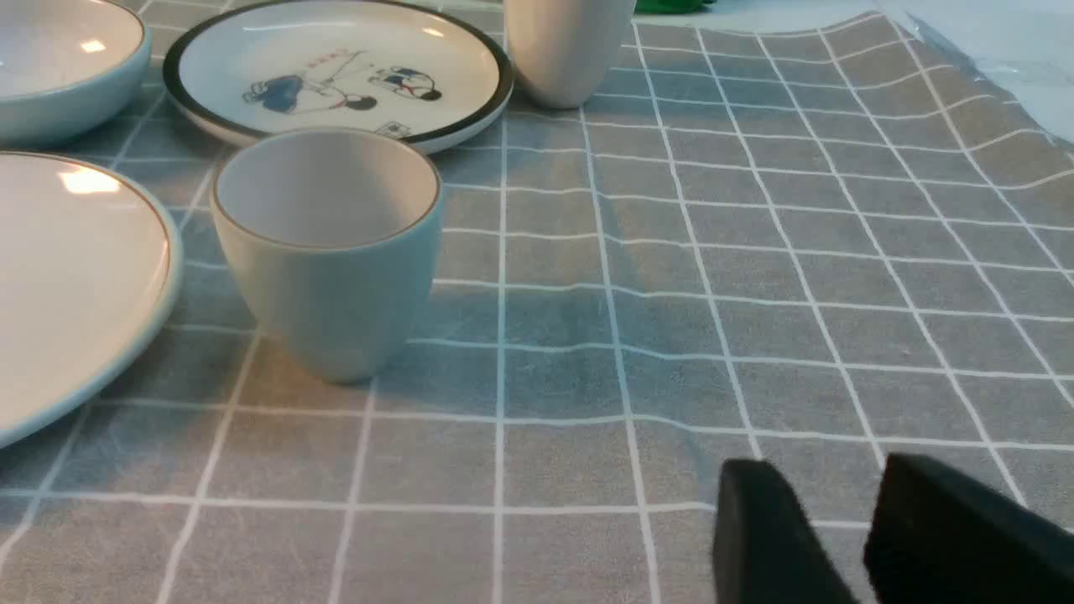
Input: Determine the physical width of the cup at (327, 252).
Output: 6.8 cm
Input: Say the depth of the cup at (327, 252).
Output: 23.1 cm
